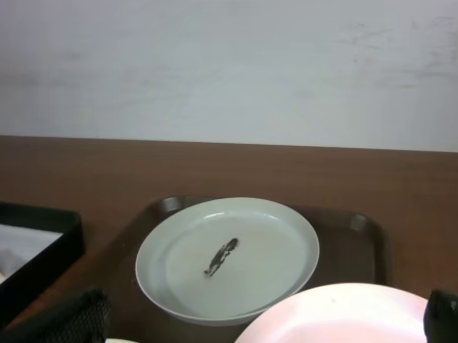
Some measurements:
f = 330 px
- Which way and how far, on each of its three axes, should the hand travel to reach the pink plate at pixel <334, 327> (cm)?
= right by 5.8; down by 15.6; forward by 13.2
